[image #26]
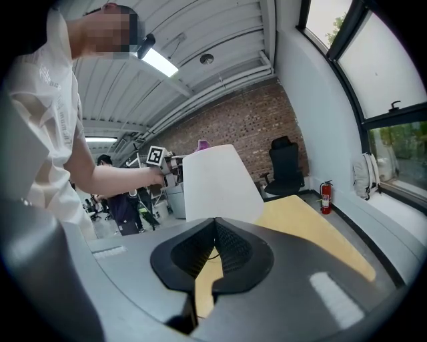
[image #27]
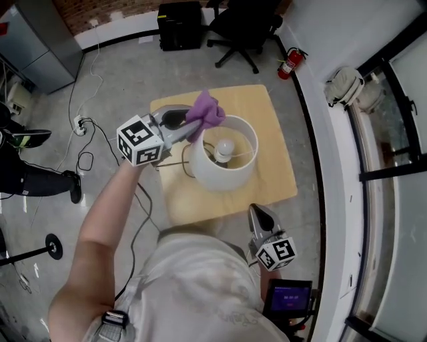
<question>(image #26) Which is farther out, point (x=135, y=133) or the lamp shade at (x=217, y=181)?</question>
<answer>point (x=135, y=133)</answer>
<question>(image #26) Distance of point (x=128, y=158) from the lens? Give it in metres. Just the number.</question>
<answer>3.49</answer>
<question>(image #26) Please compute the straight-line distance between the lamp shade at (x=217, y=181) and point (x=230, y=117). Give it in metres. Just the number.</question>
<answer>2.20</answer>
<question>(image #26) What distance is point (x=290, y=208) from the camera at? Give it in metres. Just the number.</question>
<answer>0.45</answer>
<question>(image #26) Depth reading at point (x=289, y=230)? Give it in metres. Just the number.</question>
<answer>0.31</answer>
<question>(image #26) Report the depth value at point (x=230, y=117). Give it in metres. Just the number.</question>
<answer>2.05</answer>
